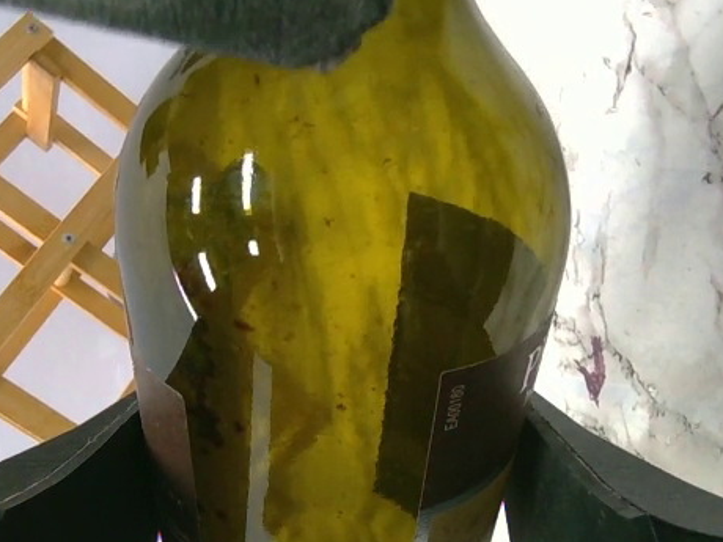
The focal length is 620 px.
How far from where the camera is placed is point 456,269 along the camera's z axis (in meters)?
0.078

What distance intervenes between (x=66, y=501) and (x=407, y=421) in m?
0.050

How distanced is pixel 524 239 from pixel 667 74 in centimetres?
16.6

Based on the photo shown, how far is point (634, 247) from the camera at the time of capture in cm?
23.0

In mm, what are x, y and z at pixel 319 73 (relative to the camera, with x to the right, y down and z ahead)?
(-5, -23, 74)

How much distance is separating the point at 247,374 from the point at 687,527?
2.14 inches

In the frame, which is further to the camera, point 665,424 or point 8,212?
point 8,212

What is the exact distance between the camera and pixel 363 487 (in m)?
0.088

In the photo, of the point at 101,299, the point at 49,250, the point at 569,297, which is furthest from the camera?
the point at 101,299

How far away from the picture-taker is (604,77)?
234 millimetres

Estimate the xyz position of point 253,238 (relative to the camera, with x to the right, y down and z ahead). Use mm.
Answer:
(-13, -4, 75)

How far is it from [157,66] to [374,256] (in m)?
0.667

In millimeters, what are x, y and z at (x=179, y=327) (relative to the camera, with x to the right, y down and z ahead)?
(-24, 8, 82)

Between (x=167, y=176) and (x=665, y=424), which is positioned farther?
(x=665, y=424)

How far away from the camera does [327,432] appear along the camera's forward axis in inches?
3.27

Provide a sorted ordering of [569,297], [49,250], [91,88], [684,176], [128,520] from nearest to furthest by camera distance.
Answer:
[128,520] → [684,176] → [569,297] → [49,250] → [91,88]

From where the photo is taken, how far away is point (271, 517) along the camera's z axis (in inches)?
3.57

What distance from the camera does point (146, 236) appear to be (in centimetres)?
8.1

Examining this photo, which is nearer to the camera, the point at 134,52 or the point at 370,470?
the point at 370,470

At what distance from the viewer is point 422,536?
9.5 centimetres

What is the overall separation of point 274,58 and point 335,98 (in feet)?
0.059

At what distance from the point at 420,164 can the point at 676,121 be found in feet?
0.570

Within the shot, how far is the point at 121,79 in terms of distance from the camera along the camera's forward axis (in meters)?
0.651
